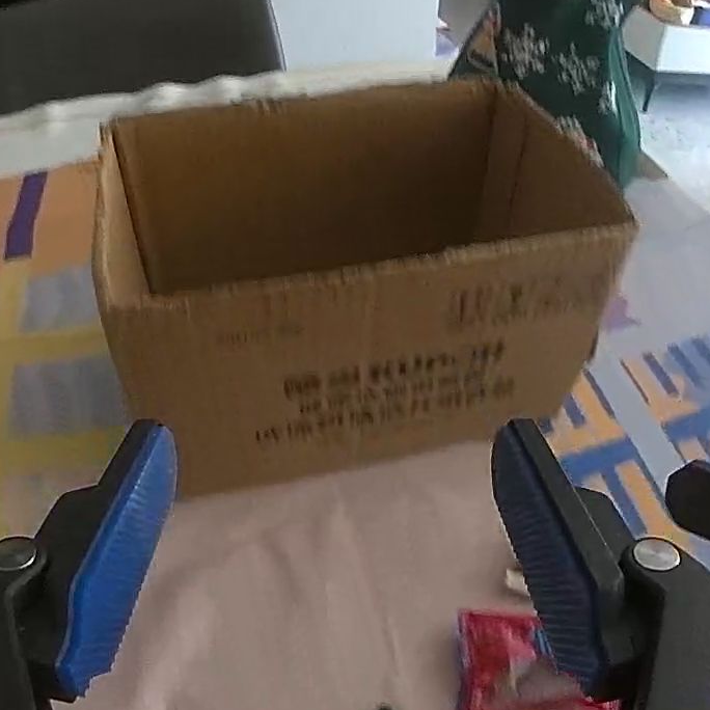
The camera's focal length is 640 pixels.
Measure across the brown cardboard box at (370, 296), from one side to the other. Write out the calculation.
Actual span ≈ 19.7 cm
Edge pixels: (340, 94), (395, 453)
Apparent span = sqrt((395 - 340)^2 + (453 - 94)^2) = 363 px
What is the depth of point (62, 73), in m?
0.682
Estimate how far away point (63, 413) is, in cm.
35.9
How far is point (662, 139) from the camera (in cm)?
209.3
